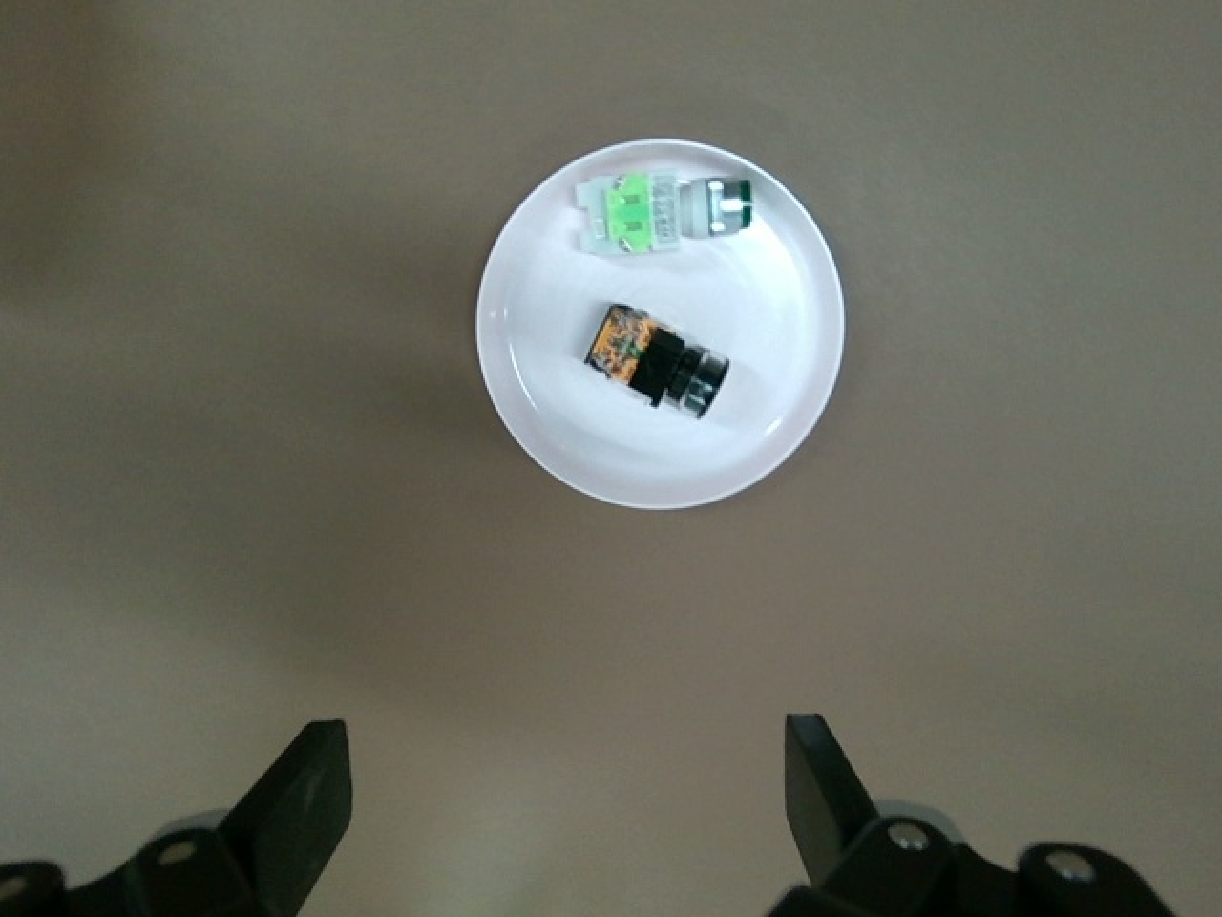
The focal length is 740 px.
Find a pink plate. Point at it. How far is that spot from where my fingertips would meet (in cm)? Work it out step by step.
Where the fingertips would meet: at (566, 730), depth ≈ 16.4 cm
Pink plate: at (783, 411), depth ≈ 38.8 cm
Forward = object depth − fingertip depth = 38.8 − 16.4 = 22.4 cm
Right of the fingertips ≈ 9.9 cm
Down from the fingertips ≈ -8.6 cm
Distance = √(forward² + right² + down²) = √(22.4² + 9.9² + (-8.6)²) = 26.0 cm
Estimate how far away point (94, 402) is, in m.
0.421
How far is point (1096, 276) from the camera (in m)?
0.363
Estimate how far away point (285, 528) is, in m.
0.435
